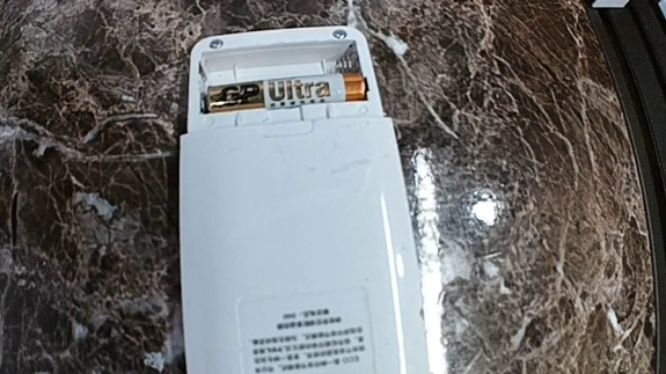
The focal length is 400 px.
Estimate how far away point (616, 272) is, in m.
0.11
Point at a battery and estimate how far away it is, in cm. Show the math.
Pixel: (336, 88)
Edges: (204, 100), (366, 85)
Size in pixels = sqrt((366 - 204)**2 + (100 - 85)**2) = 163 px
Real size ~ 4.4 cm
Distance from the camera = focal length * real size / size in pixels = 400 * 4.4 / 163 = 10.8 cm
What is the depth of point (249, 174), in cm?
9.3
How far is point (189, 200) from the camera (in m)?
0.09
